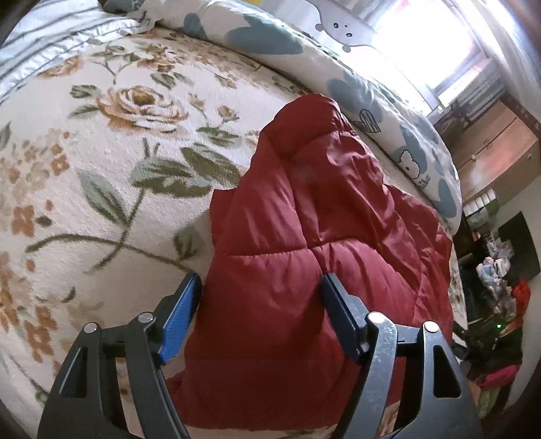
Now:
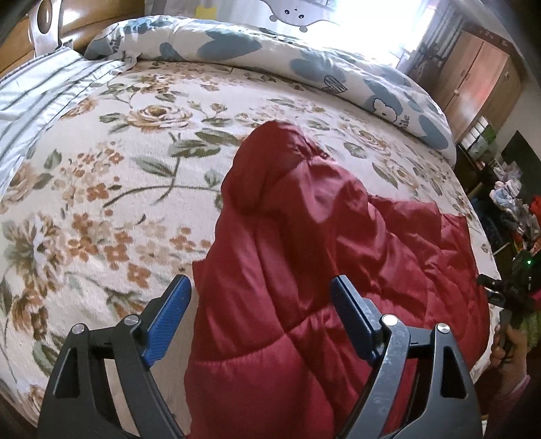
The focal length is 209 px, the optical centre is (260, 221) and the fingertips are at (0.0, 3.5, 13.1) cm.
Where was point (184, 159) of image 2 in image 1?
[150, 195]
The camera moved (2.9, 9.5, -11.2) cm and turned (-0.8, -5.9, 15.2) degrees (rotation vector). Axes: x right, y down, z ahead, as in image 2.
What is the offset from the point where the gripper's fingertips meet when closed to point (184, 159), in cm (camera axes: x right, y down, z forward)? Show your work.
Same point in image 1: (150, 195)
Lens distortion: too large to triangulate
Estimated depth ≈ 30.2 cm
Right of the camera ≈ -11.9 cm
Down from the camera ≈ -9.7 cm
From the fingertips = (right, down, depth) - fingertips = (-11.9, -9.7, 30.2) - (0.0, 3.5, 13.1) = (-11.9, -13.2, 17.1) cm
Between the fingers? no
